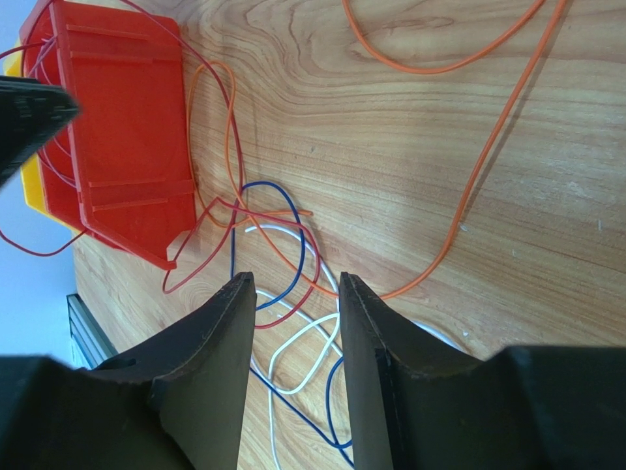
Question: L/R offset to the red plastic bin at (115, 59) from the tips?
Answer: 0.111m left or so.

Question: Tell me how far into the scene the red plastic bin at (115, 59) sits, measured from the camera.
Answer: Estimated at 0.256m.

